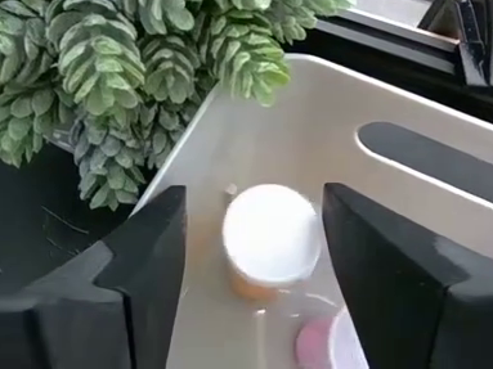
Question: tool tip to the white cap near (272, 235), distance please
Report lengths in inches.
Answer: About 0.4 inches.

